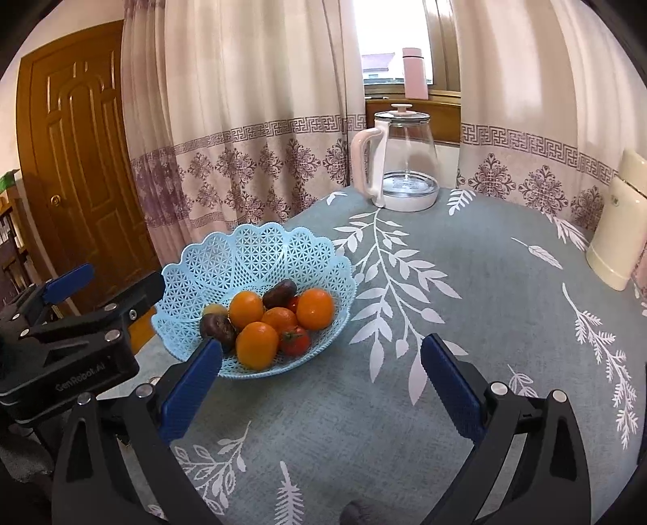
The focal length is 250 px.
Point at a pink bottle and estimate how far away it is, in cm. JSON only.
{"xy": [412, 77], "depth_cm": 49.1}
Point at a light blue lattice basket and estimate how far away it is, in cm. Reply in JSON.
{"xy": [254, 257], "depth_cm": 32.6}
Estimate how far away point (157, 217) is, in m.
1.24
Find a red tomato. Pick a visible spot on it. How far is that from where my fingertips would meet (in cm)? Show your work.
Where the fingertips would meet: pixel (323, 334), depth ≈ 12.9 cm
Red tomato: pixel (295, 339), depth ≈ 20.2 cm
Forward = object depth − fingertip depth = 20.2 − 12.9 = 7.3 cm
Right of the fingertips ≈ -2.3 cm
Down from the fingertips ≈ 2.5 cm
Distance = √(forward² + right² + down²) = √(7.3² + (-2.3)² + 2.5²) = 8.1 cm
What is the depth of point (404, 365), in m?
0.21
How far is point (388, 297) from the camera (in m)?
0.28
